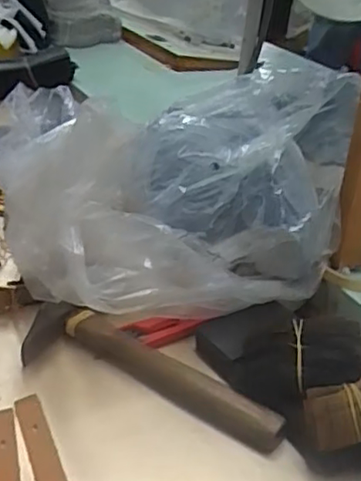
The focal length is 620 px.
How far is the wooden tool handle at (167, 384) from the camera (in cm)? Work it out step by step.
Opposite edges: (68, 318), (281, 441)
Physical span ≈ 18.2 cm
Span in the image = √((281 − 68)² + (441 − 318)²) = 246 px
Distance = focal length × physical span / span in the image = 620 × 18.2 / 246 = 45.9 cm
